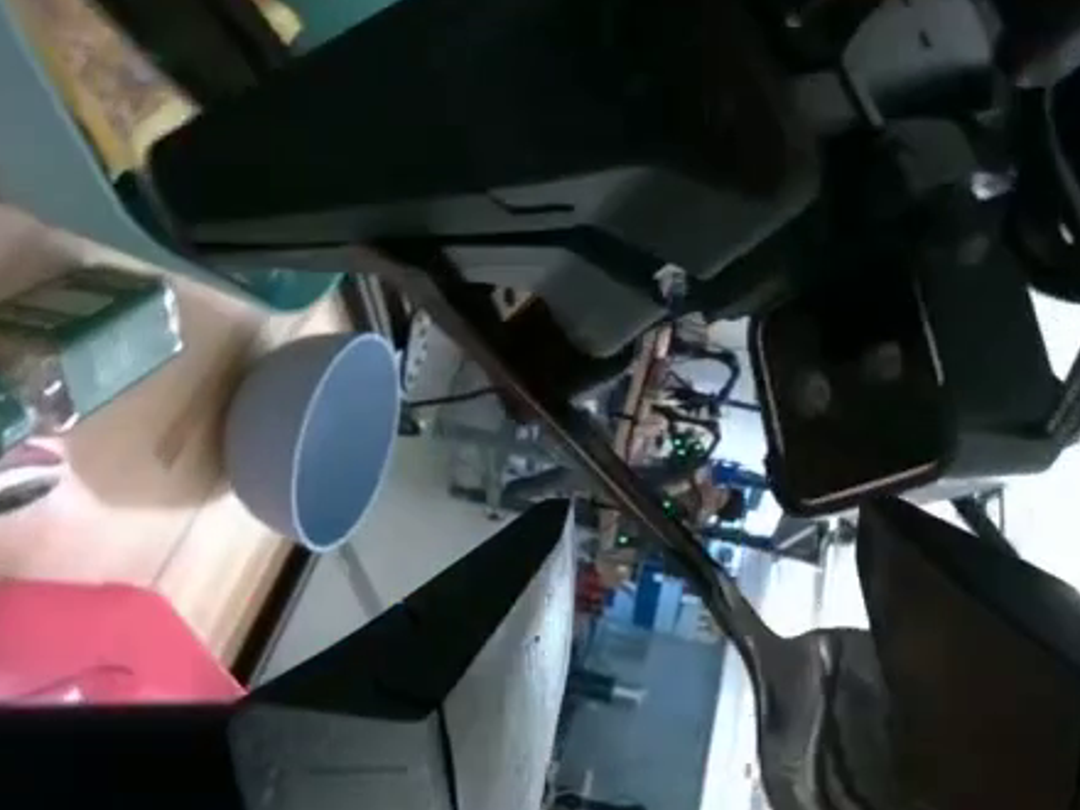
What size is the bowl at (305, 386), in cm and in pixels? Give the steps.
Real span ≈ 12.6 cm
Opposite edges: (281, 530), (337, 334)
Span in the image = sqrt((337 - 281)^2 + (530 - 334)^2) = 204 px
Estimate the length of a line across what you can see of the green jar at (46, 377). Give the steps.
Real span ≈ 5.7 cm
Opposite edges: (7, 299), (70, 425)
Span in the image = sqrt((70 - 7)^2 + (425 - 299)^2) = 141 px
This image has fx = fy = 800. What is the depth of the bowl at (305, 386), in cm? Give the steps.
Depth = focal length * real span / span in the image = 800 * 12.6 / 204 = 49.4 cm
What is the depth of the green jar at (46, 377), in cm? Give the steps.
Depth = focal length * real span / span in the image = 800 * 5.7 / 141 = 32.3 cm
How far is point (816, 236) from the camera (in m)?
0.145
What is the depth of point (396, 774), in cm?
5.0
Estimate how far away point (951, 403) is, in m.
0.138
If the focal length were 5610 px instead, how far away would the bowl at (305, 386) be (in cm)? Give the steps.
Depth = focal length * real span / span in the image = 5610 * 12.6 / 204 = 346.5 cm
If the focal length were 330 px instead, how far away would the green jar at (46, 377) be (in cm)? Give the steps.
Depth = focal length * real span / span in the image = 330 * 5.7 / 141 = 13.3 cm
